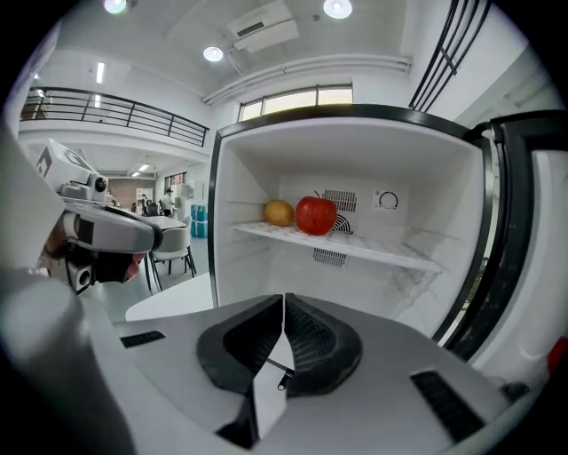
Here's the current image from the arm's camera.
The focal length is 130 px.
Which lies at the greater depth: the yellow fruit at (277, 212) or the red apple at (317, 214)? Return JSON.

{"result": "yellow fruit"}

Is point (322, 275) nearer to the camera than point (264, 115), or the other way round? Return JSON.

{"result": "point (264, 115)"}

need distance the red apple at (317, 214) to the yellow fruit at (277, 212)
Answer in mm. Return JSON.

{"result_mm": 94}

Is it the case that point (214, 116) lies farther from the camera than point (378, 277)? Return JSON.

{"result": true}

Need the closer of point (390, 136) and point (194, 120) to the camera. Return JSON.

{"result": "point (390, 136)"}

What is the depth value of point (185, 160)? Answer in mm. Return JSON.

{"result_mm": 3518}

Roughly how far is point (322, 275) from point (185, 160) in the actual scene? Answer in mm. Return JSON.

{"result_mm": 5139}

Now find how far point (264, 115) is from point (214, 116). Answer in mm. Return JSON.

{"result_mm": 5470}

